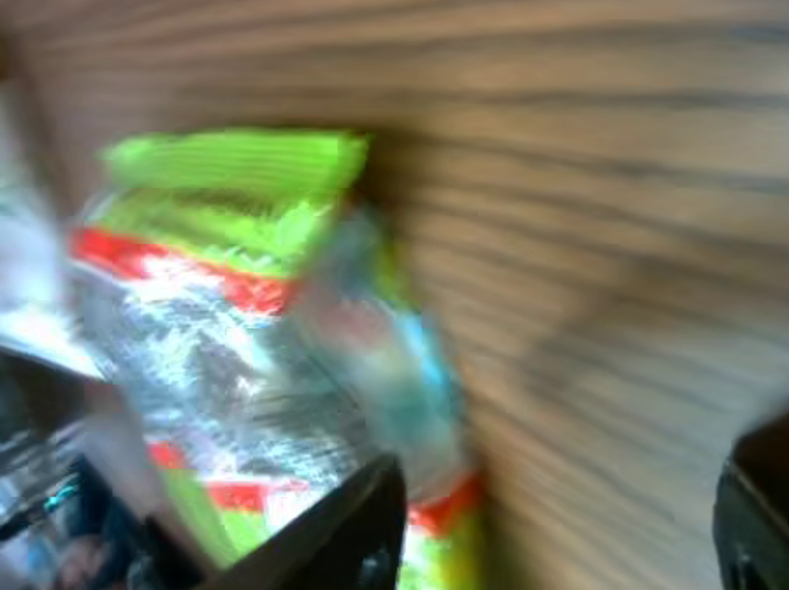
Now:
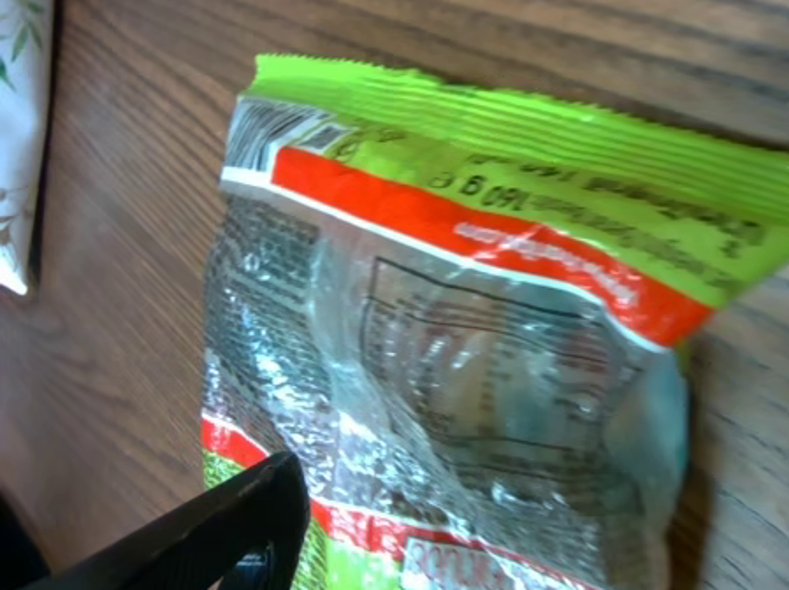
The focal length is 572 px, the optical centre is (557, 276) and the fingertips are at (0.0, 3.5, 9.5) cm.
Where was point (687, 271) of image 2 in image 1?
[245, 254]
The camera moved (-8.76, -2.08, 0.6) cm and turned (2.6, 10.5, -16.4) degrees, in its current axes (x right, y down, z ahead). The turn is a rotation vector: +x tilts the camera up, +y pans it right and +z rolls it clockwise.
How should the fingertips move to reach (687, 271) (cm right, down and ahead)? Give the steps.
In image 1: (245, 254)
Lens distortion: small
Corrected for the turn = (245, 254) rotated by (-2.6, -10.5, 16.4) degrees = (114, 164)
Parallax in x = 114 - 687 = -573 px
Pixels from centre = 114 - 557 = -443 px
Depth = (focal length × move right - pixels from centre × move ahead) / parallax = (572 × (-8.76) - (-443) × 0.6) / (-573) = (-5010.72 - (-265.8)) / (-573) = -4744.92 / (-573) = 8.3 cm
Right of the camera = (x - centre x) × depth / focal length = (687 - 557) × 8.3 / 572 = 1.9 cm
Down from the camera = (y - centre y) × depth / focal length = (271 - 276) × 8.3 / 572 = -0.1 cm
From the fingertips = (right, down, depth) - fingertips = (1.9, -0.1, 8.3) - (0.0, 3.5, 9.5) = (1.9, -3.6, -1.2) cm
Between the fingers? no
